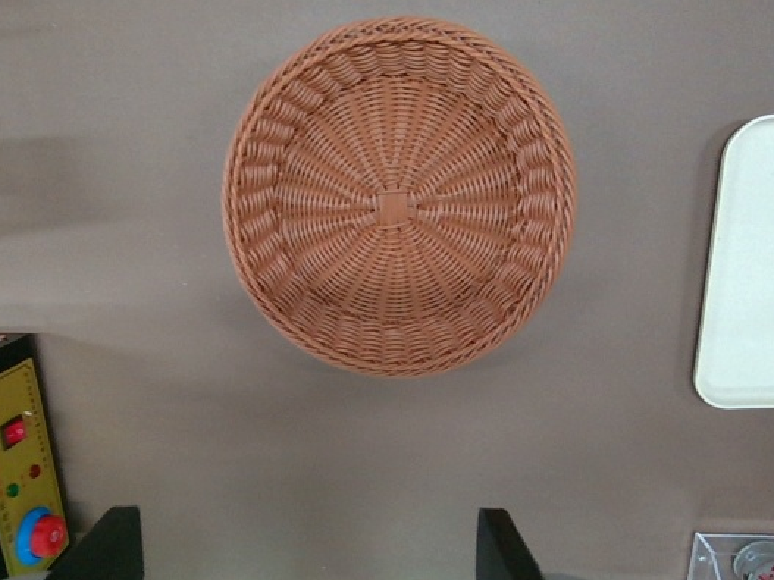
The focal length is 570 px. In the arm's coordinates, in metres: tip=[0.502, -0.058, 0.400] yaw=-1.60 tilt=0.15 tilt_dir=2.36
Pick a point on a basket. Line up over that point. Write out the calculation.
Basket: pixel (400, 187)
Spot straight below the gripper: (382, 278)
Offset right in the image ≈ 0.016 m
Offset up in the image ≈ 0.083 m
Image right, in the arm's axes = (cos(yaw), sin(yaw)) = (cos(-1.60), sin(-1.60)) = (-0.029, -1.000)
Image up, in the arm's axes = (-sin(yaw), cos(yaw)) = (1.000, -0.029)
Move = offset right × image right + offset up × image up = 0.016 × (-0.029, -1.000) + 0.083 × (1.000, -0.029) = (0.083, -0.018) m
Target = tip + move = (0.502, -0.058) + (0.083, -0.018) = (0.585, -0.076) m
Length of the move = √(0.083² + (-0.018)²) = 0.085 m
Lined up to begin with (within 0.02 m)? 0.085 ≥ 0.02, so no
